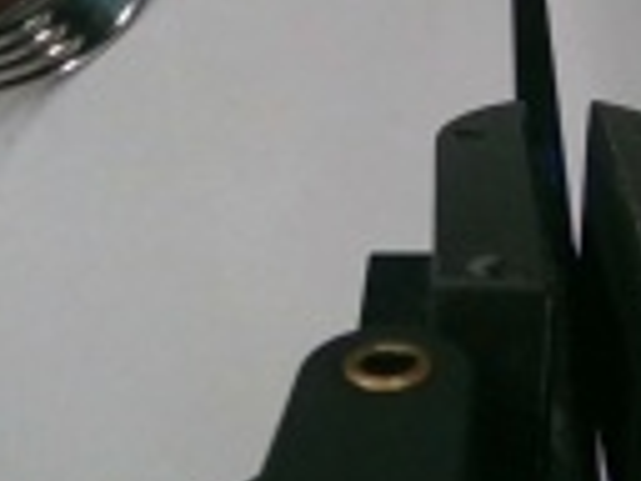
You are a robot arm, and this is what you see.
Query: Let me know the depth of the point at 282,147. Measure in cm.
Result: 22.9 cm
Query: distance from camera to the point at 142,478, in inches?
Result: 7.9 in
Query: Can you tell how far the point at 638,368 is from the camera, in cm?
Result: 7.6 cm
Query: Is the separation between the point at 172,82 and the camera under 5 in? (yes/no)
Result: no
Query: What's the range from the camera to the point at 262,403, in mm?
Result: 202 mm
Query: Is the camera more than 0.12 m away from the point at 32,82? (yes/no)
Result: yes
